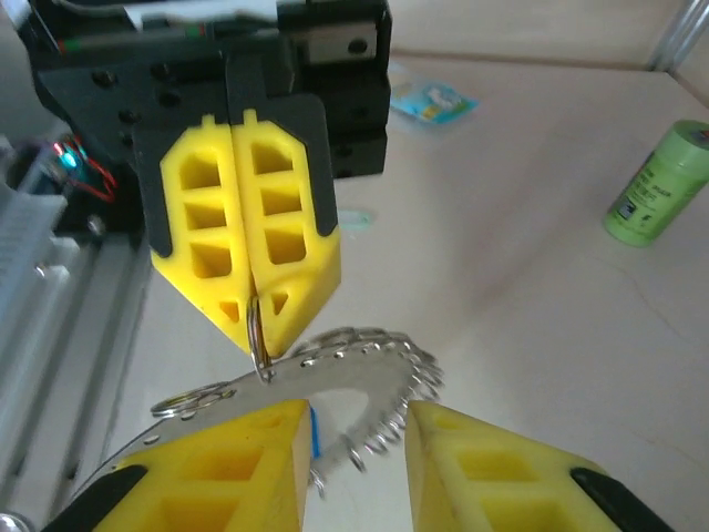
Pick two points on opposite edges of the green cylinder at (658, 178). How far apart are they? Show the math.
True size ≈ 4.7 cm
Edge pixels: (642, 166), (688, 201)
Size in pixels = √((688 − 642)² + (201 − 166)²) = 58 px
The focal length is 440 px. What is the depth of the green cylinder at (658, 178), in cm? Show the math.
Depth = focal length × true size / size in pixels = 440 × 4.7 / 58 = 35.7 cm
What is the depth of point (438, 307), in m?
0.345
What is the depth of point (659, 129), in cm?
56.8
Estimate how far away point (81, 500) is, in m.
0.056
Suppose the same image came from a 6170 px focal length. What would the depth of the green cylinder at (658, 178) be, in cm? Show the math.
Depth = focal length × true size / size in pixels = 6170 × 4.7 / 58 = 500.0 cm
